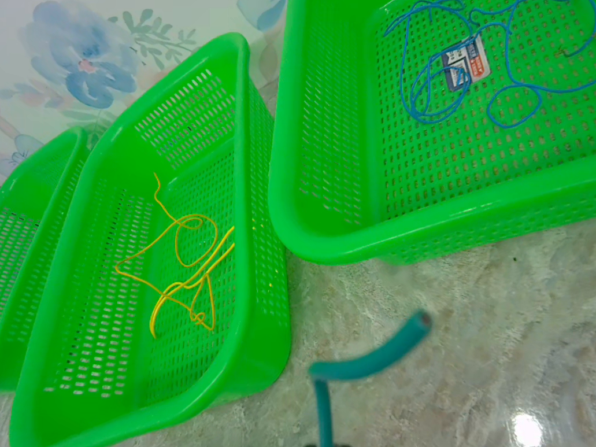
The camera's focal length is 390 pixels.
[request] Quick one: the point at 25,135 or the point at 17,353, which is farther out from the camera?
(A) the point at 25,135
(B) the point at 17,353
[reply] A
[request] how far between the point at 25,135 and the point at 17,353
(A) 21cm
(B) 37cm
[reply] B
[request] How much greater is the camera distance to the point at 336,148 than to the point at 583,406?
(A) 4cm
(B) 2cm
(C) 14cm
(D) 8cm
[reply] C
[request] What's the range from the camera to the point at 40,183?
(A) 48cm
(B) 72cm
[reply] B
